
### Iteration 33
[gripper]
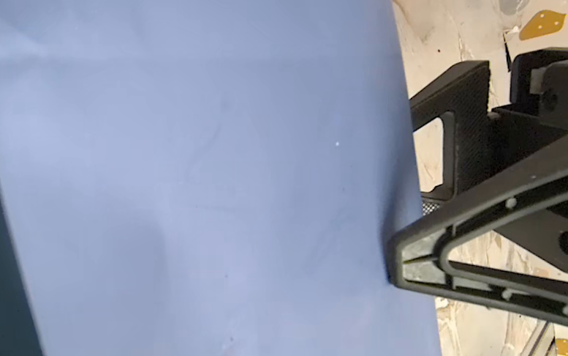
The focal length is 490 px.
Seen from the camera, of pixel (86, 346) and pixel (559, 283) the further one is pixel (559, 283).
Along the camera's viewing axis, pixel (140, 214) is 7.5 cm out.
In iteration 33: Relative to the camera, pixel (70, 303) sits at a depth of 6.3 cm.

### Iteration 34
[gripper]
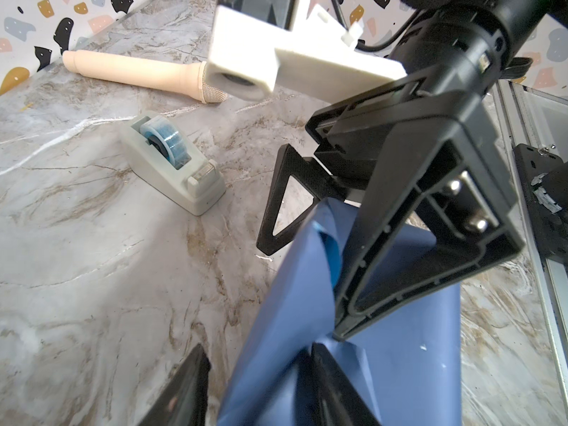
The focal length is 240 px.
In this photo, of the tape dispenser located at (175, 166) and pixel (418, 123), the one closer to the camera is pixel (418, 123).
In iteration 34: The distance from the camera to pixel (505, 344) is 26.1 cm.
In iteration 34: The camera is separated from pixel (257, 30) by 9.7 cm.
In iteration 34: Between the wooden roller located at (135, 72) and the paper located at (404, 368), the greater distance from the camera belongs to the wooden roller.
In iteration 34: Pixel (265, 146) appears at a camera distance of 33.7 cm.
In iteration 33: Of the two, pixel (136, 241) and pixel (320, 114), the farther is pixel (320, 114).
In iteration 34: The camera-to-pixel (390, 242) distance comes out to 9.0 cm.
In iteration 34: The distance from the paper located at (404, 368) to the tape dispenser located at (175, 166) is 24.5 cm.
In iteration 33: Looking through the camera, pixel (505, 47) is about 61.3 cm away.
